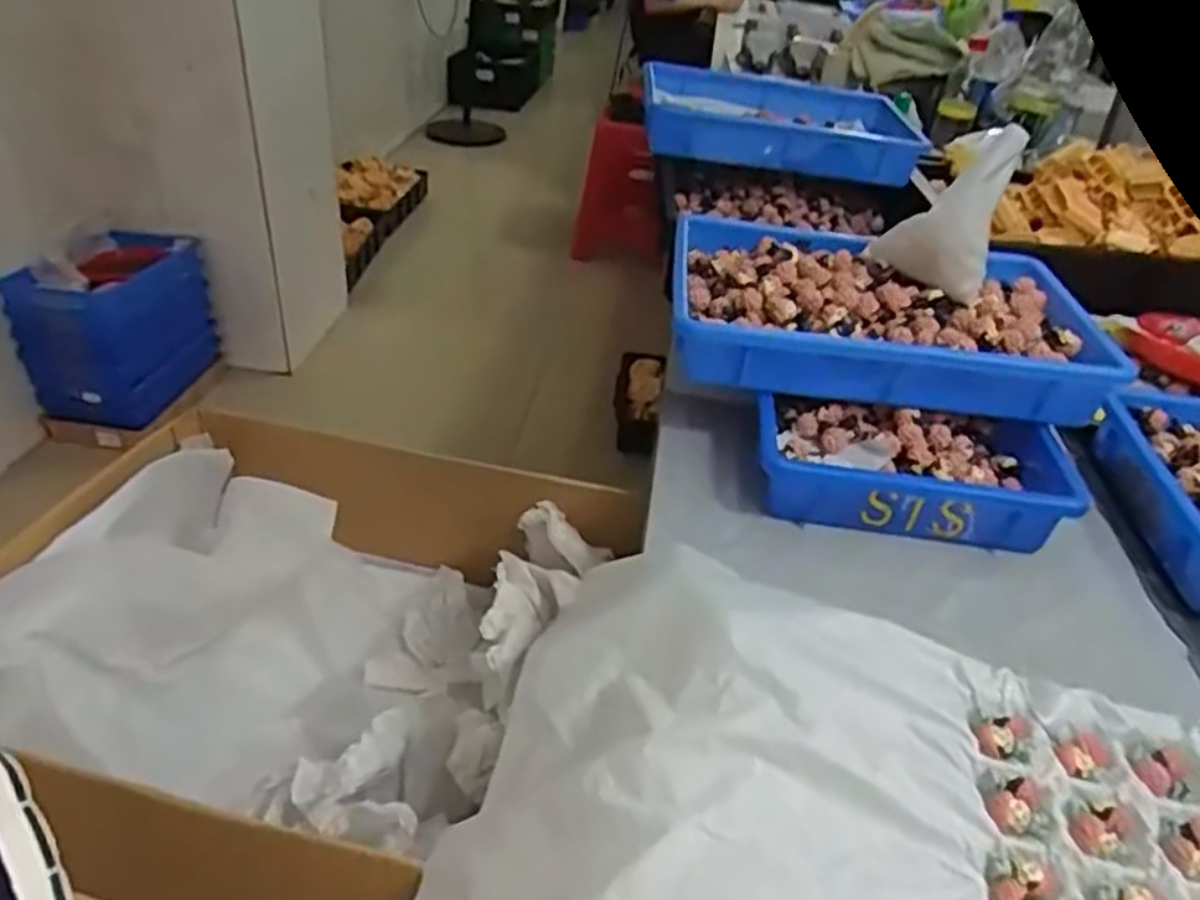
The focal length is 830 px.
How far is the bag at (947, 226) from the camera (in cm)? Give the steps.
Endpoints: (1010, 124), (930, 287)
Physical size ≈ 15.8 cm
Size in the image = √((1010 − 930)² + (287 − 124)²) = 182 px
Distance from the camera = focal length × physical size ÷ size in the image = 830 × 15.8 ÷ 182 = 72.1 cm
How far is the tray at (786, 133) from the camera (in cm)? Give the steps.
Endpoints: (643, 106), (930, 146)
Physical size ≈ 42.4 cm
Size in the image = √((930 − 643)² + (146 − 106)²) = 290 px
Distance from the camera = focal length × physical size ÷ size in the image = 830 × 42.4 ÷ 290 = 121.4 cm
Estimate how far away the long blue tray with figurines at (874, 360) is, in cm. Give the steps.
Endpoints: (672, 312), (1135, 367)
Physical size ≈ 43.9 cm
Size in the image = √((1135 − 672)² + (367 − 312)²) = 466 px
Distance from the camera = focal length × physical size ÷ size in the image = 830 × 43.9 ÷ 466 = 78.2 cm
